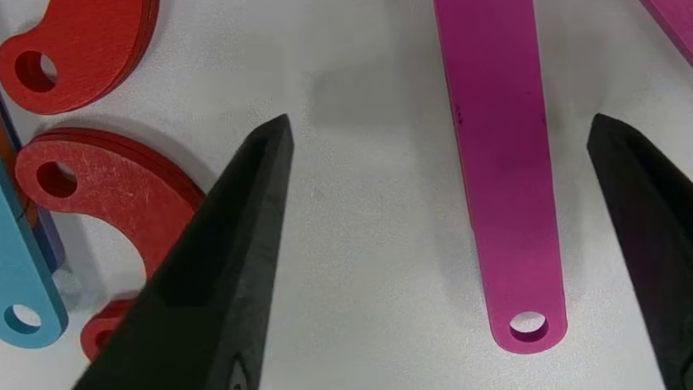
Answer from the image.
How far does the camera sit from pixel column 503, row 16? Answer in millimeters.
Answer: Around 106 millimeters.
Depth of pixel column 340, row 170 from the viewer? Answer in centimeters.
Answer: Around 13.9 centimeters.
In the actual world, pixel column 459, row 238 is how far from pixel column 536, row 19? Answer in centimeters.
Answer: Around 5.9 centimeters.
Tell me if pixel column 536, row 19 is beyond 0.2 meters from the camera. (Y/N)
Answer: N.
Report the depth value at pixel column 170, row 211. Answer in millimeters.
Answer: Around 141 millimeters.
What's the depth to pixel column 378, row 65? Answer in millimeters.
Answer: Around 125 millimeters.
